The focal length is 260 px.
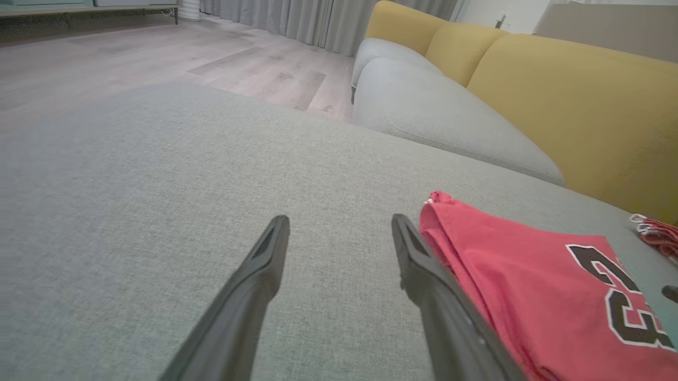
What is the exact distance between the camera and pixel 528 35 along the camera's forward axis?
3.913 ft

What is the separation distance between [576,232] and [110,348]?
0.472 meters

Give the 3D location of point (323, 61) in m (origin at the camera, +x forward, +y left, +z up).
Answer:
(2.651, 0.161, 1.454)

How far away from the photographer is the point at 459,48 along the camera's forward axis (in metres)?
1.753

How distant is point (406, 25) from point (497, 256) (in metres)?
2.851

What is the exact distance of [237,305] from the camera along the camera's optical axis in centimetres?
6.6

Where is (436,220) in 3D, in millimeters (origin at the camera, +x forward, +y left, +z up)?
(227, -85, -16)

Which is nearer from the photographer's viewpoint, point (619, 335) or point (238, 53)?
point (619, 335)

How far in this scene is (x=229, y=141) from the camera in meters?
0.291

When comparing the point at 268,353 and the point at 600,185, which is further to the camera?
the point at 600,185

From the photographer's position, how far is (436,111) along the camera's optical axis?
2.322 feet

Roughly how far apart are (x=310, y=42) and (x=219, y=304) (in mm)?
3915

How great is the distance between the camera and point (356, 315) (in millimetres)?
175

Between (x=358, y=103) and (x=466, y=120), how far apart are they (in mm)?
498

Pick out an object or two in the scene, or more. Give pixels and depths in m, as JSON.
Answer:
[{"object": "yellow backrest", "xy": [572, 105], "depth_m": 0.778}, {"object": "garment", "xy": [530, 297], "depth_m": 0.181}]

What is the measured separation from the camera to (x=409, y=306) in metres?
0.188

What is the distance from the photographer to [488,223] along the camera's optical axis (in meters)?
0.236

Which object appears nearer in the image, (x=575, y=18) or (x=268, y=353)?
(x=268, y=353)
